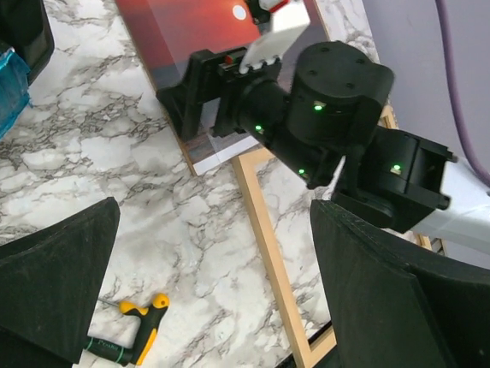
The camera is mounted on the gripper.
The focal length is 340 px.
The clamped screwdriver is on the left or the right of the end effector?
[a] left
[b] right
a

